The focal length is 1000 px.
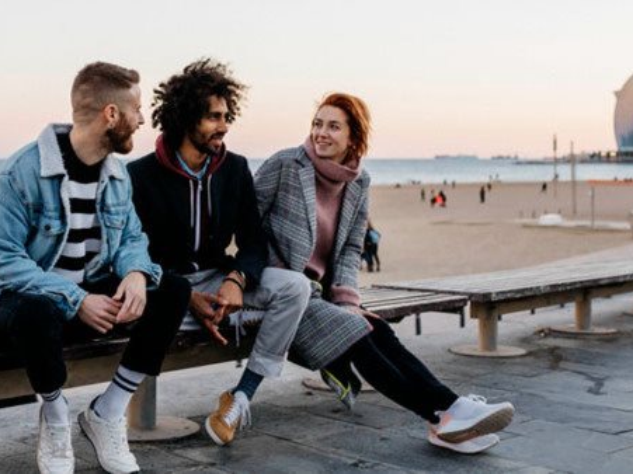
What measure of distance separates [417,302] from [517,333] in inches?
102

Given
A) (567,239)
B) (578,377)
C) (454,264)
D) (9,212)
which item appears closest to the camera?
(9,212)

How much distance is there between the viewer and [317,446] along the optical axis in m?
4.17

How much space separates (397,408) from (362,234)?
0.88 metres

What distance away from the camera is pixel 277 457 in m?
3.97

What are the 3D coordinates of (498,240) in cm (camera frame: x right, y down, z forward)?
(552, 11, 3022)

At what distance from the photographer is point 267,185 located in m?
4.63

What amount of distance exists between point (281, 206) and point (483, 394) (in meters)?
1.60

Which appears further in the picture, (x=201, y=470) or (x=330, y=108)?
(x=330, y=108)

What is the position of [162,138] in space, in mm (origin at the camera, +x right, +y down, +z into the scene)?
(-650, -417, 4188)

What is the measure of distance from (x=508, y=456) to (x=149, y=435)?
59.9 inches

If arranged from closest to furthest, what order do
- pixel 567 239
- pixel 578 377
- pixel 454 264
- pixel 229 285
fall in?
pixel 229 285 < pixel 578 377 < pixel 454 264 < pixel 567 239

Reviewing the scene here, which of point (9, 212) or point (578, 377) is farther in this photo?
point (578, 377)

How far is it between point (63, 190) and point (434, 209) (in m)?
52.9

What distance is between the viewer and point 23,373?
3624mm

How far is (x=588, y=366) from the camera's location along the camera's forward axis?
6130 mm

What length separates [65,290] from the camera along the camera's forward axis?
3373mm

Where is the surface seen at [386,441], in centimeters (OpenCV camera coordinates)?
(30, 87, 425)

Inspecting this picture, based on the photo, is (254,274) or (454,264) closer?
(254,274)

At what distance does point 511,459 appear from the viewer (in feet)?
13.0

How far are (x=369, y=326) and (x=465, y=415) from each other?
54 cm

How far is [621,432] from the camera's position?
442cm

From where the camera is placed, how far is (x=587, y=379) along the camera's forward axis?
5722mm
